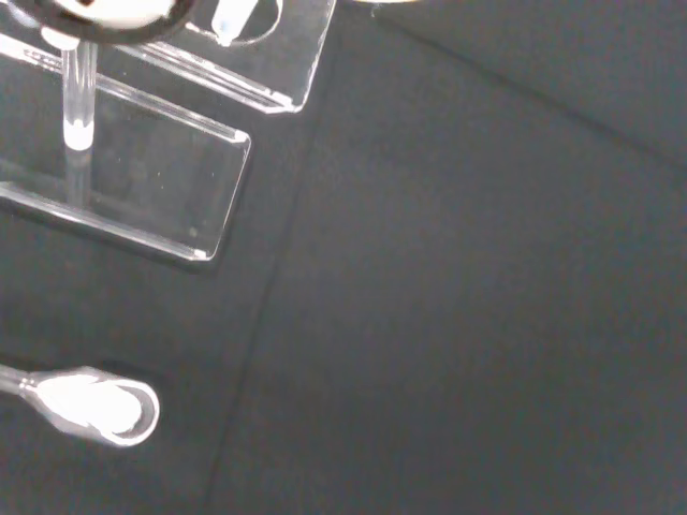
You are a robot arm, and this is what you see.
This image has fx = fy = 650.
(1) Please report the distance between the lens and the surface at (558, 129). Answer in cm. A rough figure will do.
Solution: 57 centimeters
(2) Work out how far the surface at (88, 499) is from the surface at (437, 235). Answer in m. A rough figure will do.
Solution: 0.29 meters
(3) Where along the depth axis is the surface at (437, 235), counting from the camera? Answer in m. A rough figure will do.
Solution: 0.49 meters
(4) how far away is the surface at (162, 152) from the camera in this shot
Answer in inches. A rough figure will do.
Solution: 17 inches
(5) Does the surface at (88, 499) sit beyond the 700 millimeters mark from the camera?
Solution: No
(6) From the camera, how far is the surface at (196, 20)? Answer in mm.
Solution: 245 millimeters
